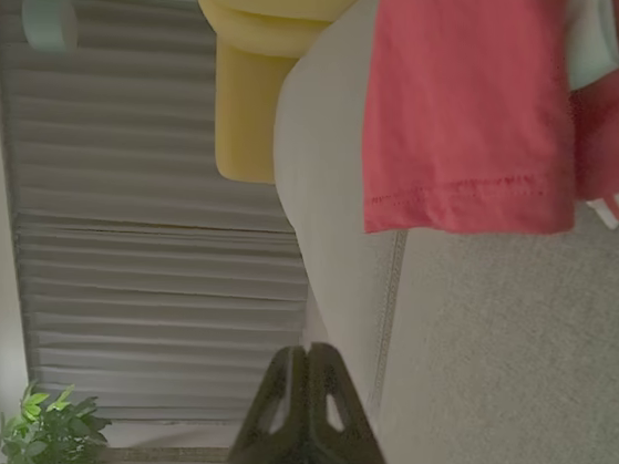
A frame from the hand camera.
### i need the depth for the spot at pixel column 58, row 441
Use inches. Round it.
Around 124 inches

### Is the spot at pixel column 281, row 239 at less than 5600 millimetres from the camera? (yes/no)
Yes

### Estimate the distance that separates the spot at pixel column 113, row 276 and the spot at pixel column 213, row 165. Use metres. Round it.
Around 1.07 metres

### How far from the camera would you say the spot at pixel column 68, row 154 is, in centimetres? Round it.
Around 366 centimetres

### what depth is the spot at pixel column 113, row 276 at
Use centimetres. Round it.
Around 387 centimetres

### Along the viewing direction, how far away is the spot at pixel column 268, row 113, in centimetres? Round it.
Around 286 centimetres

